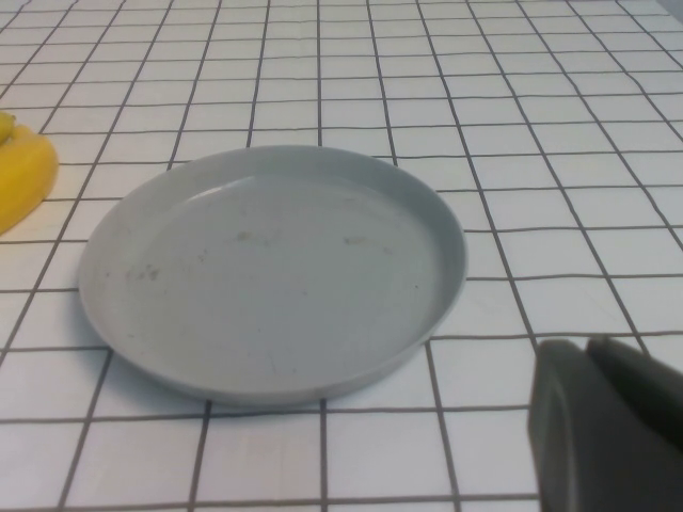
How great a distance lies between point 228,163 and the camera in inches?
15.52

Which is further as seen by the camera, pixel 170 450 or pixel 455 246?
pixel 455 246

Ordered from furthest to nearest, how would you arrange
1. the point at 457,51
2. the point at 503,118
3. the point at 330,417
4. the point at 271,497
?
the point at 457,51, the point at 503,118, the point at 330,417, the point at 271,497

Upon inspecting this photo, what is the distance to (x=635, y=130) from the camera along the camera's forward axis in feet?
1.49

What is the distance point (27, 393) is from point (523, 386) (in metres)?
0.22

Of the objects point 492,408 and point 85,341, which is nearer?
point 492,408

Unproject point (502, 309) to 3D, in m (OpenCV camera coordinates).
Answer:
(0.081, 0.020, 0.323)

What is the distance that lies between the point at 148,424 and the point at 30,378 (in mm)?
64

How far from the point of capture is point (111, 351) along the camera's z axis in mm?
303

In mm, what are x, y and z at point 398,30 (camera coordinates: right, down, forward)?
(54, -217, 588)

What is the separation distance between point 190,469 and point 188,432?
0.69 inches

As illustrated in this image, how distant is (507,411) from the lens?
0.28 metres

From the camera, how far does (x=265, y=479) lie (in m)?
0.25

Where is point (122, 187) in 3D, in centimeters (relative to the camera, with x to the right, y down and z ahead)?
(-13.5, -5.1, 40.4)

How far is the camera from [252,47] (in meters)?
0.56

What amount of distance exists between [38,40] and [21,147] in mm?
257

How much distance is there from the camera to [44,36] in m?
0.58

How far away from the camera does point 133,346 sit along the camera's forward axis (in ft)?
0.98

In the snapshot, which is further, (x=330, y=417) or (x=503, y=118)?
(x=503, y=118)

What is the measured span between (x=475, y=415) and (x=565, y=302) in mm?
88

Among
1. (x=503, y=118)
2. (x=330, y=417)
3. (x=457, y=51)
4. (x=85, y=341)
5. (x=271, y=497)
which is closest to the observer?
(x=271, y=497)

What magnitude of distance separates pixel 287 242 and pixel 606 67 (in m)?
0.33

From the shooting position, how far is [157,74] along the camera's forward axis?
52.4 centimetres
